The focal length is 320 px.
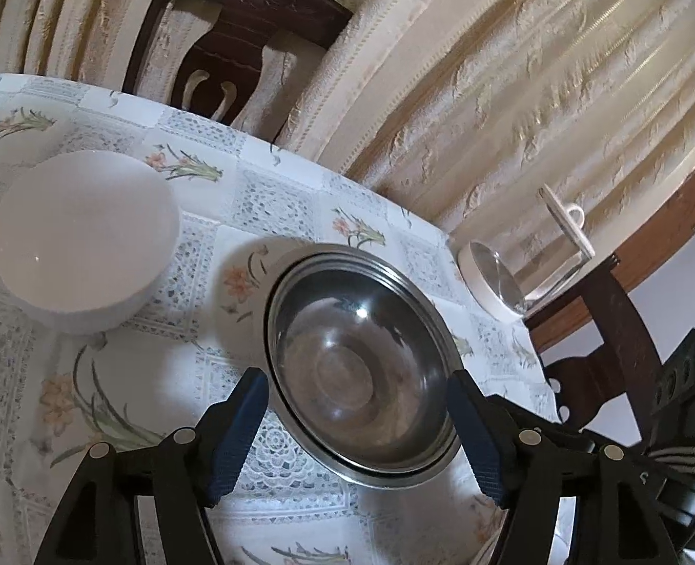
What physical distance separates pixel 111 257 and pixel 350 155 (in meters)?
0.477

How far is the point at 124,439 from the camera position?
0.116m

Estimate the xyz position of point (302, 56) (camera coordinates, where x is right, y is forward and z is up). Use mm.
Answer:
(-90, 488, 433)

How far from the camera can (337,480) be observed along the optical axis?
170 mm

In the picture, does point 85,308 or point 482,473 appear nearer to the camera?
point 482,473

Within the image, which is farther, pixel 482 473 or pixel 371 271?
pixel 371 271

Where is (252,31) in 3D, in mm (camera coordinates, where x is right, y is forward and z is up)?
(-168, 401, 436)

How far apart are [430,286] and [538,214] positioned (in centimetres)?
21.3

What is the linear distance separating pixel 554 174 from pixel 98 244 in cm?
91.6

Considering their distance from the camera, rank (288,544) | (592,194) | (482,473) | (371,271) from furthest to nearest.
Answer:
(592,194) → (371,271) → (288,544) → (482,473)

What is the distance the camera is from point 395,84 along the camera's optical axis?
42.9cm

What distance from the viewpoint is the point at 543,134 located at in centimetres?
52.9

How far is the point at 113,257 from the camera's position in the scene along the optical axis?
0.381ft

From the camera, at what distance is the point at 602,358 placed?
456 millimetres

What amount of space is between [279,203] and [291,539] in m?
0.279

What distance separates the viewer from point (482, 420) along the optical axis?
0.079 m

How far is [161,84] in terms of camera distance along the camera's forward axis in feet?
1.550
